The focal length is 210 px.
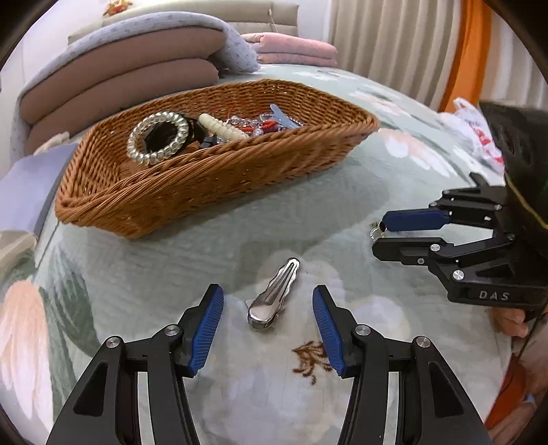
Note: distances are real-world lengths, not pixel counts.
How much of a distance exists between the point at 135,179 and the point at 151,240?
68 mm

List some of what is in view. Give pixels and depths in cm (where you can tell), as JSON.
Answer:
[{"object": "wicker basket", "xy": [192, 181]}, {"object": "silver hair clip", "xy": [272, 296], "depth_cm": 11.9}, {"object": "clear coil hair tie", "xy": [158, 136]}]

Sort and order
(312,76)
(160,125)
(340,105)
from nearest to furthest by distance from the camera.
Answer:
(160,125) → (340,105) → (312,76)

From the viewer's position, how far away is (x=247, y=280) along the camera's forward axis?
132 mm

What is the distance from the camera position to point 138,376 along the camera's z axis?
0.086 metres

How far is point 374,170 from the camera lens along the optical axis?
0.224 metres

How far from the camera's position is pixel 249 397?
0.287 feet

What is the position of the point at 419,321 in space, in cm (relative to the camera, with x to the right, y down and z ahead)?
(10.8, 6.3, 11.5)

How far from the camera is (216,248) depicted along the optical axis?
0.478 ft

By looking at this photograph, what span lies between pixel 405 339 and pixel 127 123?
0.339 metres

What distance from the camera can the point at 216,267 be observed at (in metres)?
0.137

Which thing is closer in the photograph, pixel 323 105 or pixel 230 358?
pixel 230 358

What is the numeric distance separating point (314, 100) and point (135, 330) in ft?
0.984

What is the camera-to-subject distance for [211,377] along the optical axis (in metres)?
0.093

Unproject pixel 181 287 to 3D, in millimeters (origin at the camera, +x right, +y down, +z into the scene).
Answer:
(-57, 34, 126)

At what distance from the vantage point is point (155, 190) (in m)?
0.095

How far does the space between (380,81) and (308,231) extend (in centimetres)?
200.7

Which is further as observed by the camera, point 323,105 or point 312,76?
point 312,76
